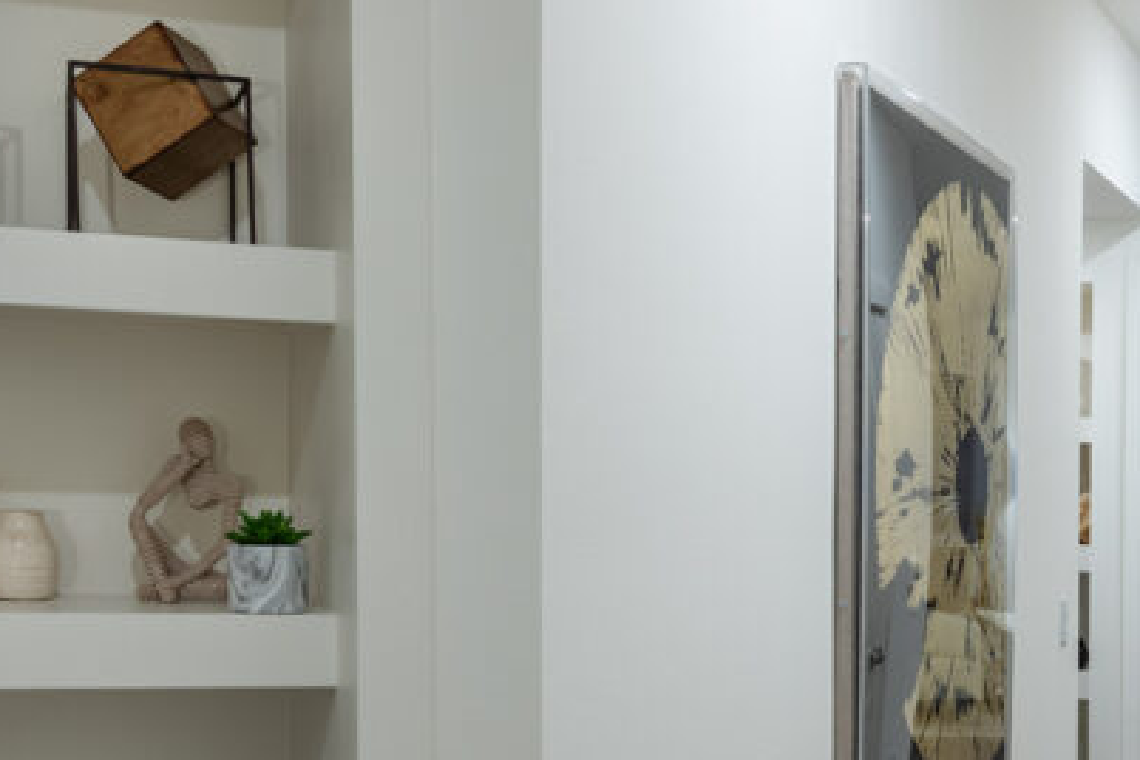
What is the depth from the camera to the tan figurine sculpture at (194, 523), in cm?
233.4
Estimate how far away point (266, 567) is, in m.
2.182
